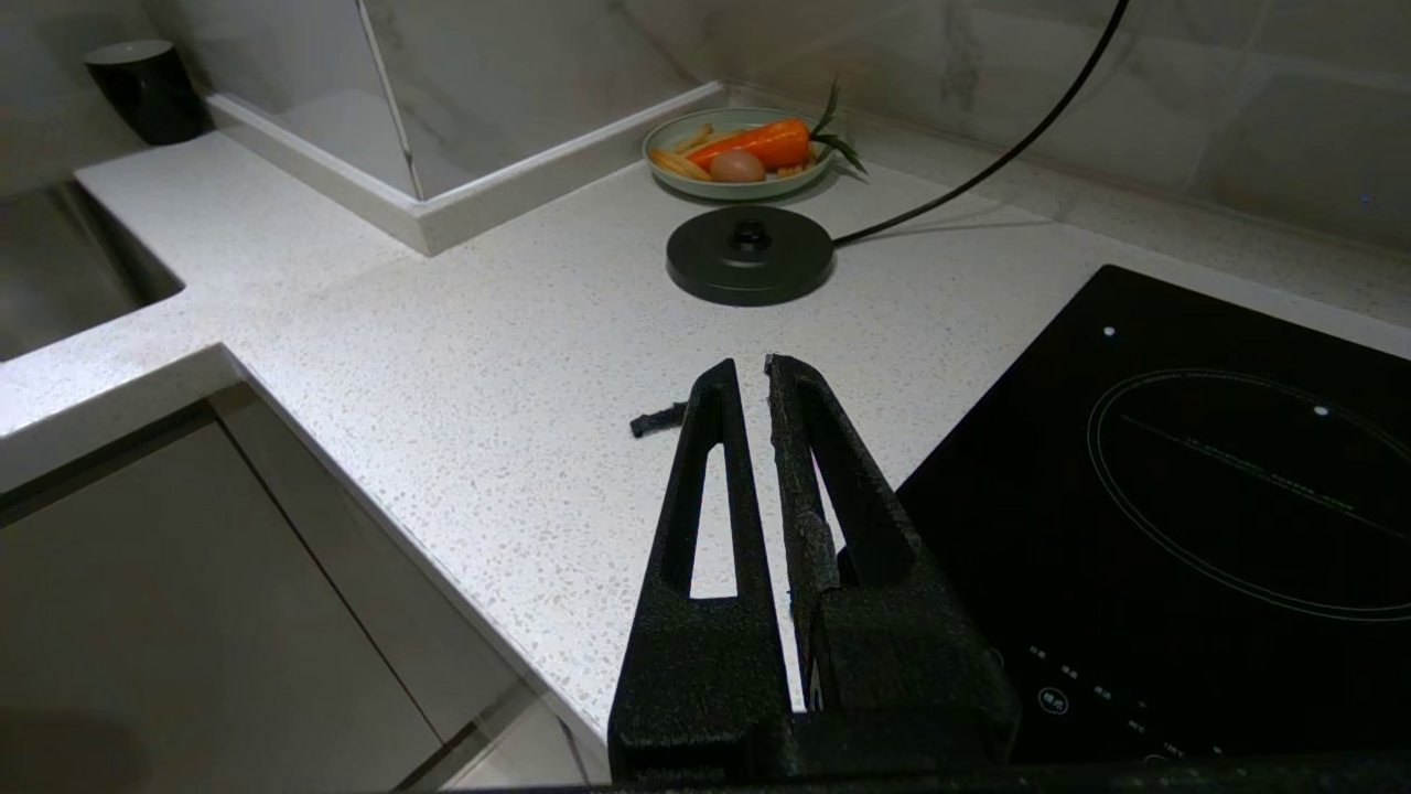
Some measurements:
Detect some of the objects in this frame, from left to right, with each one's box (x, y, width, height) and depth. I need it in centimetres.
1. metal sink: [0, 181, 184, 180], 81.2 cm
2. black cup: [85, 40, 121, 104], 79.2 cm
3. black plastic part: [629, 403, 57, 36], 45.9 cm
4. green plate: [643, 108, 189, 93], 76.8 cm
5. black plastic part: [667, 205, 166, 102], 58.3 cm
6. orange carrot: [688, 118, 122, 53], 69.6 cm
7. brown egg: [710, 150, 56, 33], 67.2 cm
8. black induction cooktop: [898, 266, 513, 497], 38.4 cm

